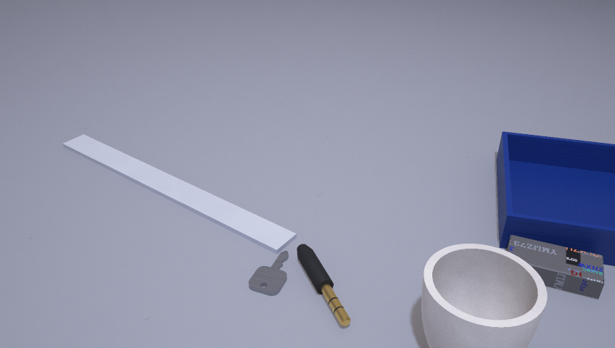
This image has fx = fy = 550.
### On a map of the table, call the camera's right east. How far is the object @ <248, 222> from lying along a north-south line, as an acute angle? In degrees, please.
53 deg

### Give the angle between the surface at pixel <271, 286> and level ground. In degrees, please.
0 deg

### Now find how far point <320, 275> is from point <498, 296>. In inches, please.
3.9 inches

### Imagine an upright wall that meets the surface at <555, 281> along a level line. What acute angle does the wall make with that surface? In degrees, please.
0 deg

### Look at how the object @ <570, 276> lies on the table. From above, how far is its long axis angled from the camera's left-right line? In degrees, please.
23 deg

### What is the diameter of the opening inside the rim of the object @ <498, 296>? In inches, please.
2.0 inches

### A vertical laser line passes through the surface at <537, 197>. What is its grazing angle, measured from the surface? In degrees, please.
90 deg

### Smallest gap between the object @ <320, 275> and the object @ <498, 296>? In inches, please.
1.6 inches

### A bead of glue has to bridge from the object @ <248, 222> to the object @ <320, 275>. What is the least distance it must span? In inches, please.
0.5 inches

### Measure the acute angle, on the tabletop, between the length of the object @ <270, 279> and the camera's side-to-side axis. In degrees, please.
68 deg

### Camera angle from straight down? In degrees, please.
58 deg

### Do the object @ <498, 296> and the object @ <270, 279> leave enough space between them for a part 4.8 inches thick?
no

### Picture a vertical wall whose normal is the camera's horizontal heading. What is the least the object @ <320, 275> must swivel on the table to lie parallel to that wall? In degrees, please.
68 deg

